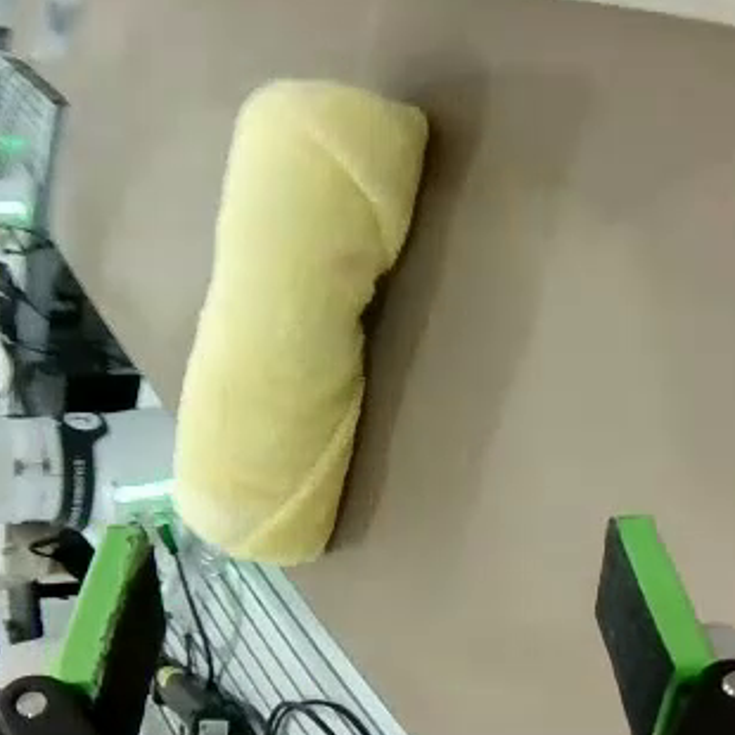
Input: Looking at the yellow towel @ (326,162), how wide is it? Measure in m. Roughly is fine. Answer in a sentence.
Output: For the yellow towel @ (326,162), the width is 0.07 m.
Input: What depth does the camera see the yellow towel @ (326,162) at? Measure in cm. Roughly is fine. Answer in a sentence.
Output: The yellow towel @ (326,162) has a depth from the camera of 33 cm.
